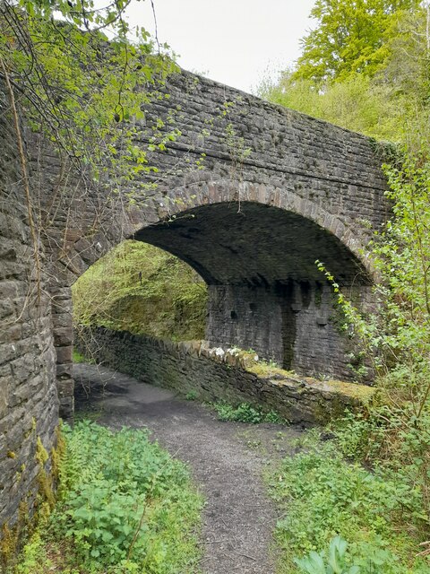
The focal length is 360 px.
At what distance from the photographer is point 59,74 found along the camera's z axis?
2.85 meters

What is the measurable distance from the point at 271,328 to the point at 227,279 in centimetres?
207

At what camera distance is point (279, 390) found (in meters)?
6.10

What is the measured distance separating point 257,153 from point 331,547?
19.2ft

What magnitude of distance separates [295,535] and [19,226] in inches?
129

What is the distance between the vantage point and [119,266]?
12.4 meters

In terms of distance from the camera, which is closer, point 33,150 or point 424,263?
point 424,263

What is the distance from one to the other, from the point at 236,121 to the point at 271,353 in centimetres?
628

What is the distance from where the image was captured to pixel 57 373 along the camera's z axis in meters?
4.69

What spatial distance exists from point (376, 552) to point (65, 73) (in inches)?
161

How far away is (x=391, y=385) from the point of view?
453cm

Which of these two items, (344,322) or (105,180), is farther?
(344,322)

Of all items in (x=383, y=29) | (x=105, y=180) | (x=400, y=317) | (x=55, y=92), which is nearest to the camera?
(x=55, y=92)

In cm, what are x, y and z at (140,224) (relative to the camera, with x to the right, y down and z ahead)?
(-107, -89, 520)

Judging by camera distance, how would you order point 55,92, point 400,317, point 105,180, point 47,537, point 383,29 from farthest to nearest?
point 383,29
point 105,180
point 400,317
point 55,92
point 47,537

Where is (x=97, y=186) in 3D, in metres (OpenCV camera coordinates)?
(-1.36, -1.15, 4.19)

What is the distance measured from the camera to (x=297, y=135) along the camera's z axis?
270 inches

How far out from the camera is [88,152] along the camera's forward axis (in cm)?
339

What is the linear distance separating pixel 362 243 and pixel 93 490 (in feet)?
22.8

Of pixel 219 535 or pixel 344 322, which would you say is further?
pixel 344 322

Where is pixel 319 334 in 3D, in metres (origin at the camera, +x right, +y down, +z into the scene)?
(2.60, 1.20, 9.05)

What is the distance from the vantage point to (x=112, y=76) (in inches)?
102

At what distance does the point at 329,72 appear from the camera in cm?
1447
